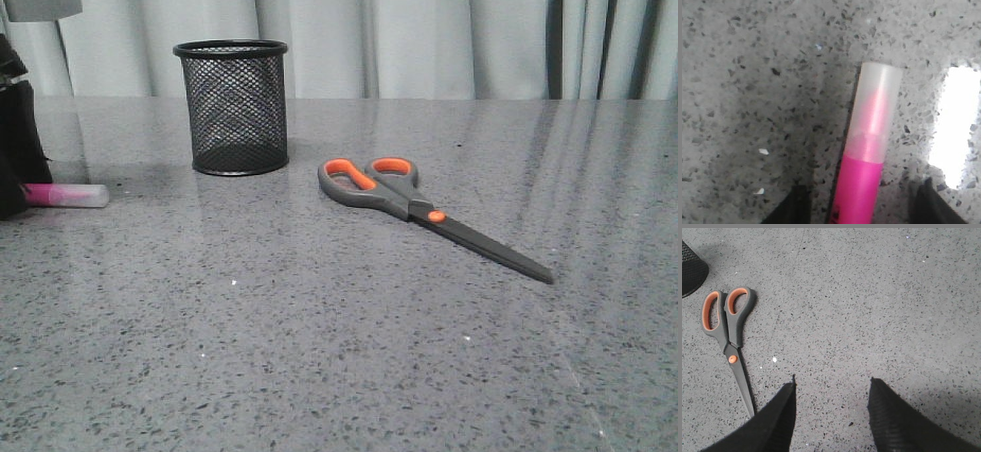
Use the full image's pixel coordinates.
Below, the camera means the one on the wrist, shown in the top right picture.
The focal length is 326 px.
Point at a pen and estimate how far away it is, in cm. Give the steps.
Pixel: (861, 196)
Edge pixels: (838, 174), (878, 182)
Size in the image = sqrt((878 - 838)^2 + (182 - 174)^2) = 41 px
Actual size: about 1.5 cm
Distance from the camera = focal length * actual size / size in the image = 326 * 1.5 / 41 = 11.9 cm
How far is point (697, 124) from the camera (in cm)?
13.3
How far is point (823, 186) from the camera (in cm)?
13.2
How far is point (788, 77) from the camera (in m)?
0.13
